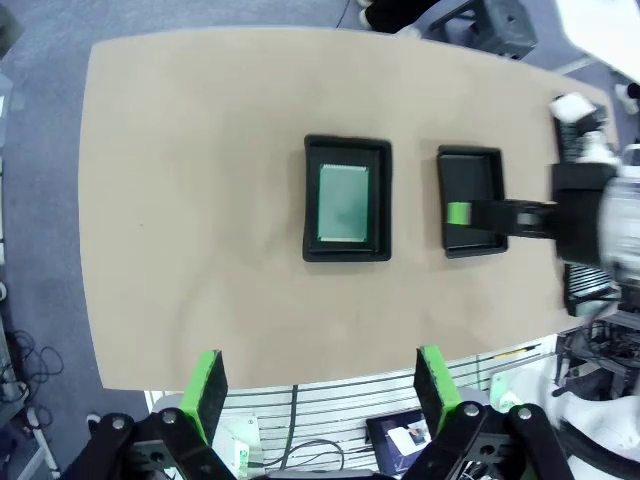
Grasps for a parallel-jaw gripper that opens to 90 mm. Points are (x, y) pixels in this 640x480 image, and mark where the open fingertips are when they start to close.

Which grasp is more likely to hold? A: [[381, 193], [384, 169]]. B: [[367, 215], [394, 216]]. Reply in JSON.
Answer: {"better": "B", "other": "too_narrow"}

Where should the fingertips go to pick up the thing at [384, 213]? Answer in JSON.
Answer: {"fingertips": [[297, 197], [321, 197]]}

